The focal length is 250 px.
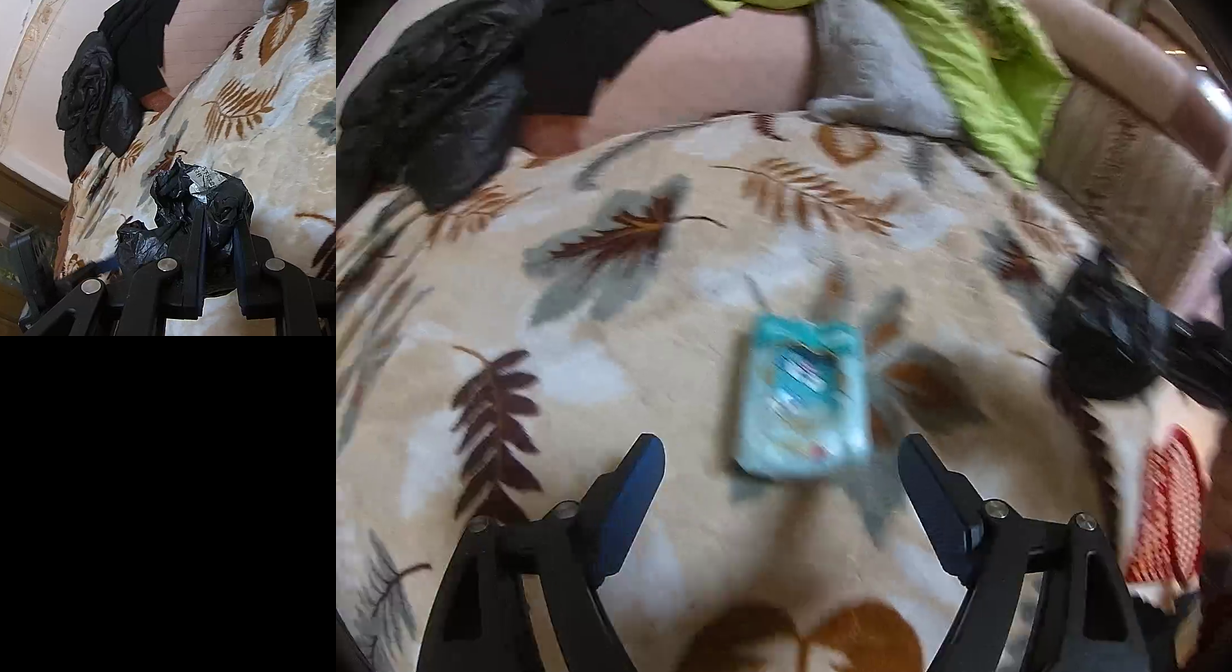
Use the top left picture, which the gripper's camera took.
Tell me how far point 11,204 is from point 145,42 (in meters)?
1.065

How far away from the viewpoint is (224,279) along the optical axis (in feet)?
0.353

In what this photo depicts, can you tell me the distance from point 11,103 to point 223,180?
1.240m

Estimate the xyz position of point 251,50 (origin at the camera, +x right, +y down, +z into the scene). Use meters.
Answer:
(0.147, -0.215, 0.397)

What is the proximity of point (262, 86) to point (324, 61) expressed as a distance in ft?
0.344

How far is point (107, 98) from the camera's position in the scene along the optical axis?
0.656 m

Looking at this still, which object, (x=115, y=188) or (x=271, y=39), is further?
(x=115, y=188)

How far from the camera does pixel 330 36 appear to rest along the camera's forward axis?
0.781 feet

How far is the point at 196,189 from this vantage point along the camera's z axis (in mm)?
138

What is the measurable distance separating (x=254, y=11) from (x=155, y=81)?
31.5 cm

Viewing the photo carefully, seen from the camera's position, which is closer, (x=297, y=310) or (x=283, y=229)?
(x=297, y=310)

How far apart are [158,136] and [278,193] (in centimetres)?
38.0

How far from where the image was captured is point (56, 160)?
1250mm

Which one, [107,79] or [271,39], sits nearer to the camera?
[271,39]

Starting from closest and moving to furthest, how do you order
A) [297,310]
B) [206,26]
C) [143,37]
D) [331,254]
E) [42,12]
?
[297,310] → [331,254] → [206,26] → [143,37] → [42,12]

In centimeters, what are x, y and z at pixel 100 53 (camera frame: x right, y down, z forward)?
(-20.4, -31.8, 63.9)

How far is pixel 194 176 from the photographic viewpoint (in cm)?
14.3

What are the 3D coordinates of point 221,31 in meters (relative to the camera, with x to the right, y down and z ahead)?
(0.118, -0.326, 0.520)

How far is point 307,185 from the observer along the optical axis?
0.614 feet

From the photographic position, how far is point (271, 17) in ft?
1.314

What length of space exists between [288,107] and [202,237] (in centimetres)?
21.7

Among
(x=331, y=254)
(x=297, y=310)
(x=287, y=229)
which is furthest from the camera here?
(x=287, y=229)

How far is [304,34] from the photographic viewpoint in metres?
0.281
